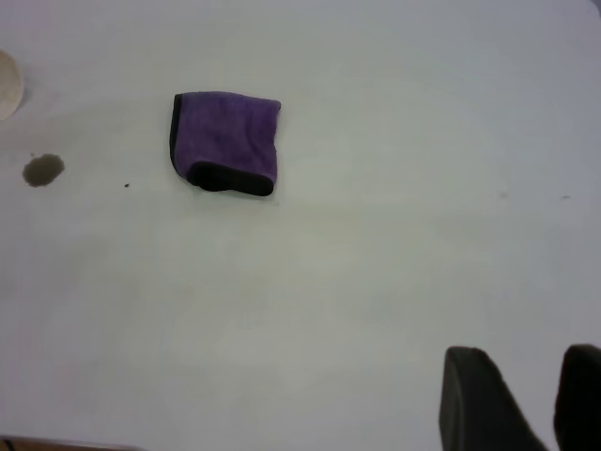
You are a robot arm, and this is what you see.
Of the stain and the rag, which object has the smaller physical size?
stain
From the stain at x=43, y=170 to the rag at x=226, y=140: what is the 3D move in camera-relative left/right, up/down and forward/back? (in centimeters)
right by 18.1, up by 3.3, forward by 1.2
